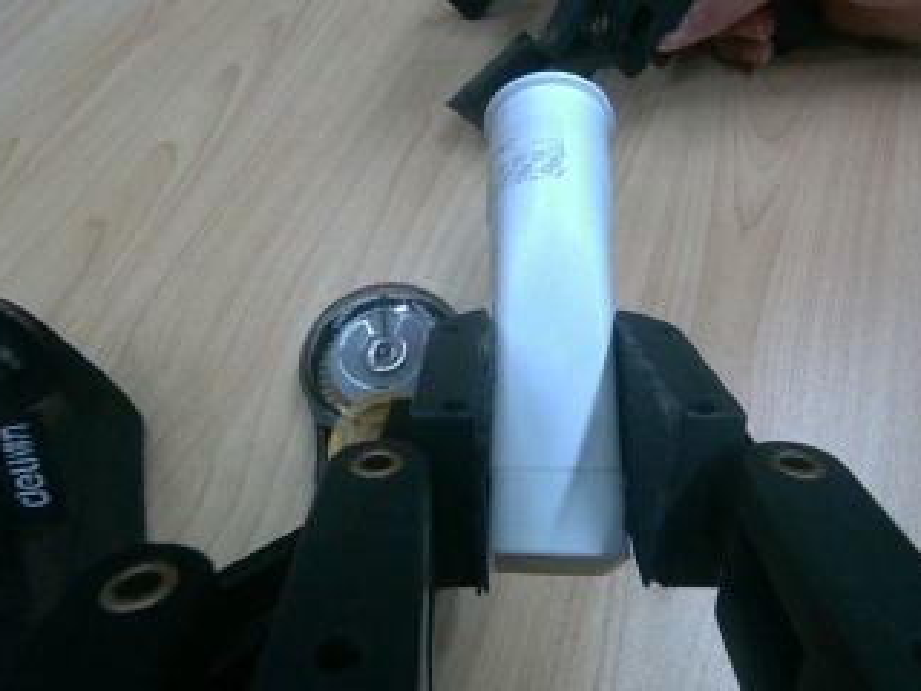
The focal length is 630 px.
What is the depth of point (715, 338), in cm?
19.7
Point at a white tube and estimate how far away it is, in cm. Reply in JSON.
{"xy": [548, 119], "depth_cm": 13.5}
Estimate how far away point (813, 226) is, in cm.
21.8
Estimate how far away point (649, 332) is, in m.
0.098
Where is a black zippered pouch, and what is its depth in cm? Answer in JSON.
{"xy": [10, 424], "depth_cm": 11.7}
